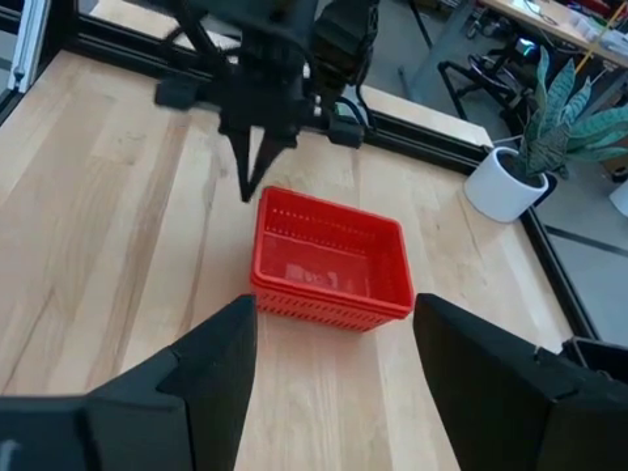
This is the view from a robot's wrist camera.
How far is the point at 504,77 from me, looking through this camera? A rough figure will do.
3.38 m
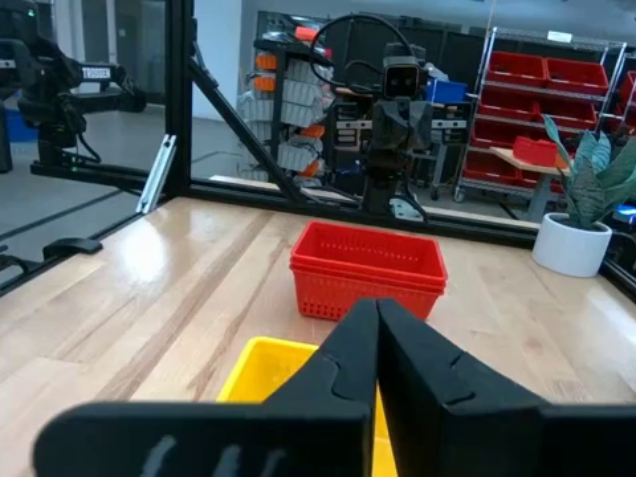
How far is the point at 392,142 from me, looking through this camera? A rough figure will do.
0.54 m
